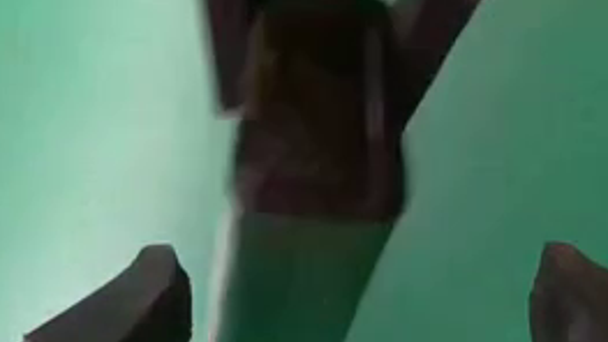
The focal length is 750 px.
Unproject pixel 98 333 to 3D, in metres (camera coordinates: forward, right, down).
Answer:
(0.076, -0.021, 0.017)

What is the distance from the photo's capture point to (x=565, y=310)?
0.09m

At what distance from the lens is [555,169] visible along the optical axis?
0.34m

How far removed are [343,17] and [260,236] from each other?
51 mm

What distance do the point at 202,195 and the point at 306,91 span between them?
0.629 feet

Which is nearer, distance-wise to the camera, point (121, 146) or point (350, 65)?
point (350, 65)

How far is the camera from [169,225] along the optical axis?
1.033 feet

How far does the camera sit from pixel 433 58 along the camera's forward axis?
0.15 m

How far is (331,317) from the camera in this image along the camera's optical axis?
15.0 centimetres

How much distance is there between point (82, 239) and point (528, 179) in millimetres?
196

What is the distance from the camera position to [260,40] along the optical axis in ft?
0.47

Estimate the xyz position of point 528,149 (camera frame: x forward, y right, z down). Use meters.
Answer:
(0.345, 0.103, -0.010)

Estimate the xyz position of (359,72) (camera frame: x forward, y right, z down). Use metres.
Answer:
(0.142, 0.010, -0.019)

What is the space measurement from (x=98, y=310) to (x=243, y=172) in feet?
0.16

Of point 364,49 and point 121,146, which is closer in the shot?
point 364,49

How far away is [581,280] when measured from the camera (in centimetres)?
9.2

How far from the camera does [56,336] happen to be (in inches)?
2.97

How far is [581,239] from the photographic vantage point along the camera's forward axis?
1.077 ft

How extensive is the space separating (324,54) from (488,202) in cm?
20.7

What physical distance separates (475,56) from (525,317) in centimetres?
12.8
